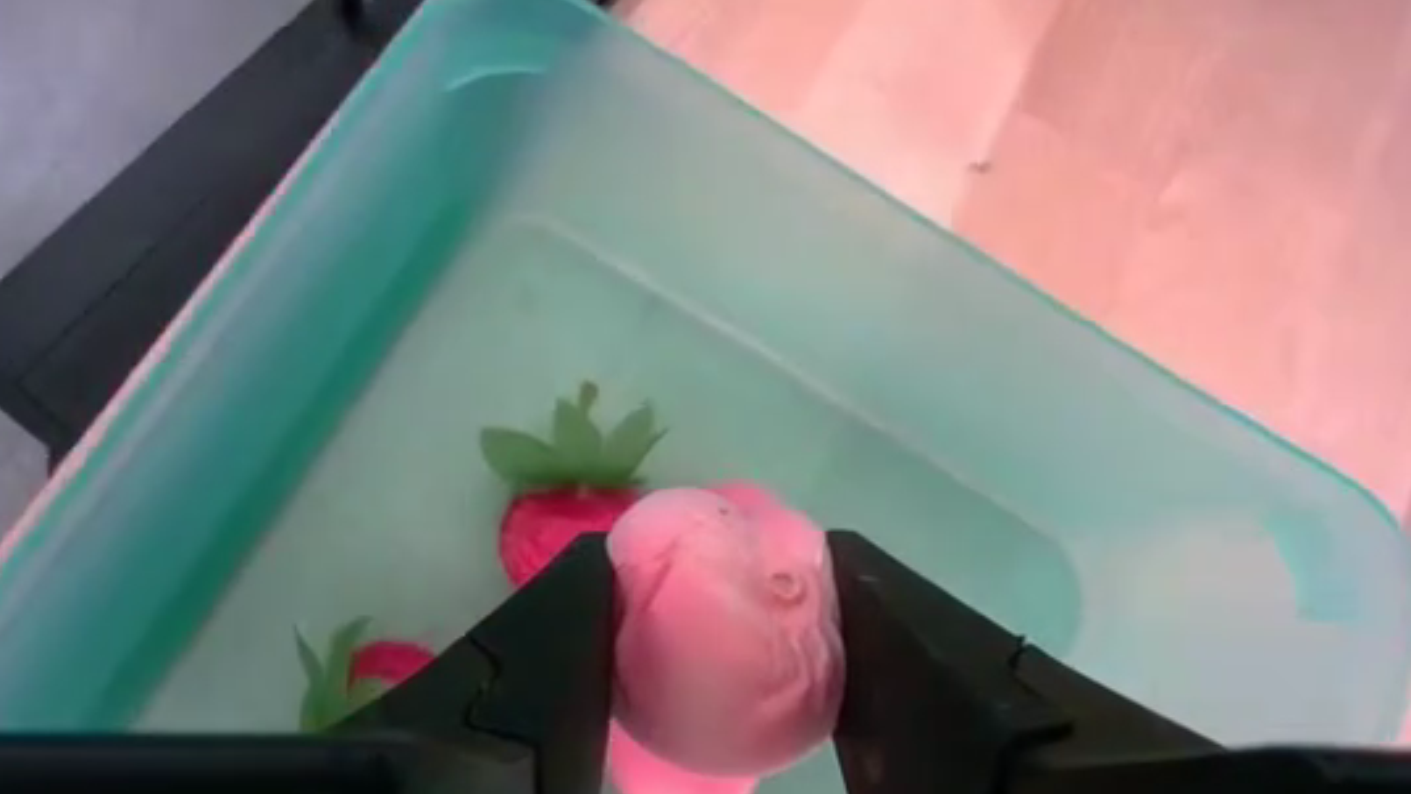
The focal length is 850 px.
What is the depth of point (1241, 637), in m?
0.203
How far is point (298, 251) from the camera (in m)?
0.136
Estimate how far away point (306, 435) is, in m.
0.167
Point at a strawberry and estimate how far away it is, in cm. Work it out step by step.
Pixel: (571, 471)
Opposite edges: (511, 503), (663, 431)
Apparent size = sqrt((663 - 511)^2 + (503 - 431)^2) = 168 px
Real size: about 3.7 cm
Distance from the camera = focal length * real size / apparent size = 850 * 3.7 / 168 = 18.7 cm
